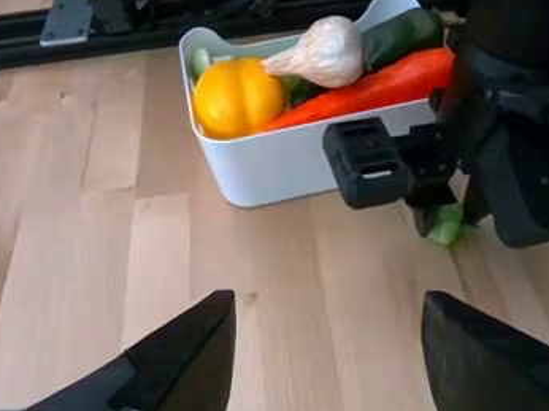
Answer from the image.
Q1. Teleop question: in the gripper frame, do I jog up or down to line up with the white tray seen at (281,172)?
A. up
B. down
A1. B. down

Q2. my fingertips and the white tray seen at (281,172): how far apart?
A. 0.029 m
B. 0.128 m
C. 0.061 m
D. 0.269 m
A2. D. 0.269 m

